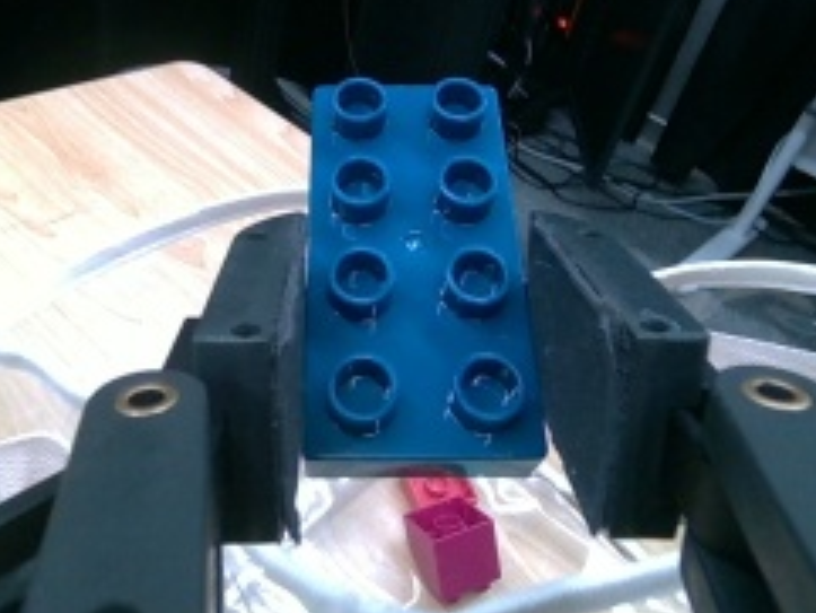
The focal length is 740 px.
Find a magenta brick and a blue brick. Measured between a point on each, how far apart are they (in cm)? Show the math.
Magenta brick: at (452, 540), depth ~ 32.1 cm
Blue brick: at (418, 276), depth ~ 11.2 cm
Gap in the image plane ~ 13.5 cm
Depth gap = 32.1 - 11.2 = 20.9 cm
Distance = sqrt(gap in the image plane**2 + depth gap**2) = sqrt(13.5**2 + 20.9**2) = 24.9 cm
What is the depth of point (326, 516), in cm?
35.3
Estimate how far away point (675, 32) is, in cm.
154.2
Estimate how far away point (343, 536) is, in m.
0.347
